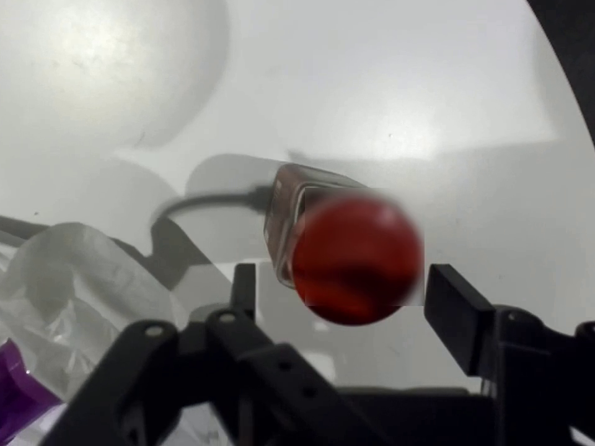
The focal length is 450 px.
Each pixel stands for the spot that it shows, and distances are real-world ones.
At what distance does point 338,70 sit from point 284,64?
28 mm

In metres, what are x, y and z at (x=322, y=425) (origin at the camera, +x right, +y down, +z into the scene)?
(0.004, 0.034, 0.077)

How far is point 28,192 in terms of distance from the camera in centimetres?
23.0

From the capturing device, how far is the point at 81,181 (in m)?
0.232

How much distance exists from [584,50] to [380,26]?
1168 millimetres

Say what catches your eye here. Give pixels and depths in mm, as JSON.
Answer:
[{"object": "red lid", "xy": [357, 260], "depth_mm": 148}]

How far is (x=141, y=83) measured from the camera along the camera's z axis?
225 mm

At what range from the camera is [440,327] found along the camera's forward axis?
0.161 metres

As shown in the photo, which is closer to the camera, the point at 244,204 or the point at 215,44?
the point at 215,44

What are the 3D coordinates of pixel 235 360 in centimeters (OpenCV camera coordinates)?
(-1.4, 3.0, 9.8)

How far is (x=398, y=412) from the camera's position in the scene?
92mm

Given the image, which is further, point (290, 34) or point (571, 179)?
point (571, 179)

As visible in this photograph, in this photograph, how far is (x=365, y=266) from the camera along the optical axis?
0.148m

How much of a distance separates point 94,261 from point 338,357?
0.166m

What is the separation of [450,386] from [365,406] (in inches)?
8.71

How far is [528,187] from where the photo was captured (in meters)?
0.266

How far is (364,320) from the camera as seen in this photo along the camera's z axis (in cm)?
15.5

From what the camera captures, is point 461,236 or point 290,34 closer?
point 290,34
